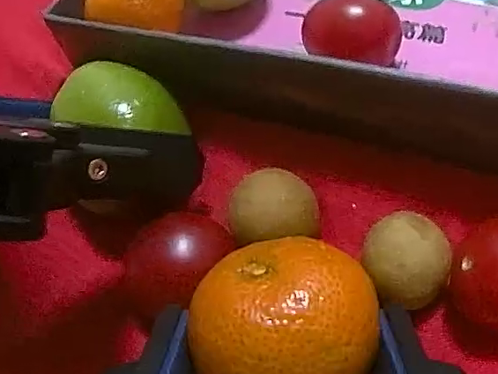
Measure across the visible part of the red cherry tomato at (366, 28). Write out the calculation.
Actual size ≈ 3.0 cm
Endpoints: (304, 19), (401, 34)
Apparent size = √((401 - 304)² + (34 - 19)²) = 98 px
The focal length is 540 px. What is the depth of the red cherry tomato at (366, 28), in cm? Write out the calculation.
Depth = focal length · actual size / apparent size = 540 · 3.0 / 98 = 16.5 cm
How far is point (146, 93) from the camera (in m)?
0.153
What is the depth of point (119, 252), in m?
0.158
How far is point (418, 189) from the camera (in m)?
0.149
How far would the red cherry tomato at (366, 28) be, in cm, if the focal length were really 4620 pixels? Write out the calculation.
Depth = focal length · actual size / apparent size = 4620 · 3.0 / 98 = 141.4 cm
